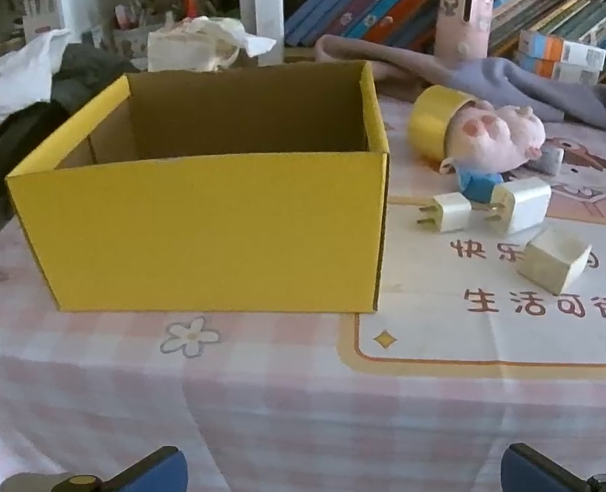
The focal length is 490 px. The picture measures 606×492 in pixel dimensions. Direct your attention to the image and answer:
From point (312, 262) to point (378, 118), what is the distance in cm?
10.2

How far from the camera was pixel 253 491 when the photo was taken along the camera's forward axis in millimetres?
354

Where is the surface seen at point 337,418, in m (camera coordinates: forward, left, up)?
(0.285, -0.021, -0.106)

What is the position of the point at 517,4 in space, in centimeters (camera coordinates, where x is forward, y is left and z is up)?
(70.9, -35.2, 43.7)

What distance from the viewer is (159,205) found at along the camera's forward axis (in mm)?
281

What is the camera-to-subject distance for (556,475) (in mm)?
90

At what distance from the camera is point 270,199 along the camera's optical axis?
0.910 feet

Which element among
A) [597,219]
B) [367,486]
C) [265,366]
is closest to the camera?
[265,366]

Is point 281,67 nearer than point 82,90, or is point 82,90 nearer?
point 281,67

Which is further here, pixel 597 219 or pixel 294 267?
pixel 597 219

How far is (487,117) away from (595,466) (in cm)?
34.4

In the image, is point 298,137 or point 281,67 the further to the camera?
point 298,137

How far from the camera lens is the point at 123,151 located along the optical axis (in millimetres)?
457

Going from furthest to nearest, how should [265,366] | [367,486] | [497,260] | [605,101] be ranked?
[605,101]
[497,260]
[367,486]
[265,366]

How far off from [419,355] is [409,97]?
19.35 inches

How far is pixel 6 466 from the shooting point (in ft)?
1.41

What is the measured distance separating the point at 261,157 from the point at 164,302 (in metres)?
0.13

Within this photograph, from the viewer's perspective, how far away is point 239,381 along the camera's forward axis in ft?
0.94

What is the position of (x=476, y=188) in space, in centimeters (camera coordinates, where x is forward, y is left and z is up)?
(44.3, -16.4, 5.9)

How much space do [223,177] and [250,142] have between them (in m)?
0.23

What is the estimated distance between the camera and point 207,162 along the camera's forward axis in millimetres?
265

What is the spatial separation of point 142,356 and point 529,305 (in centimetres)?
27.9

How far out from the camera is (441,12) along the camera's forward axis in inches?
27.22
